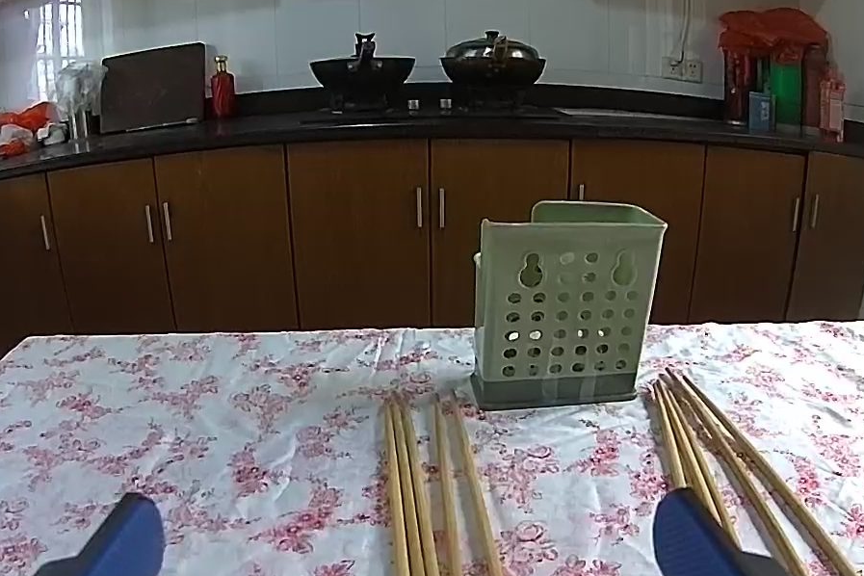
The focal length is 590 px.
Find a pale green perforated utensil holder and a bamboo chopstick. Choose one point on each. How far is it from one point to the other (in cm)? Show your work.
Pale green perforated utensil holder: pixel (567, 282), depth ≈ 40.0 cm
Bamboo chopstick: pixel (476, 490), depth ≈ 34.2 cm
Difference across the image ≈ 14.6 cm
Depth difference = 40.0 − 34.2 = 5.8 cm
Total distance = √(difference across the image² + depth difference²) = √(14.6² + 5.8²) = 15.7 cm
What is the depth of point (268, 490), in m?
0.349
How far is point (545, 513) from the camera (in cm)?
32.8
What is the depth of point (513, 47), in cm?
156.9
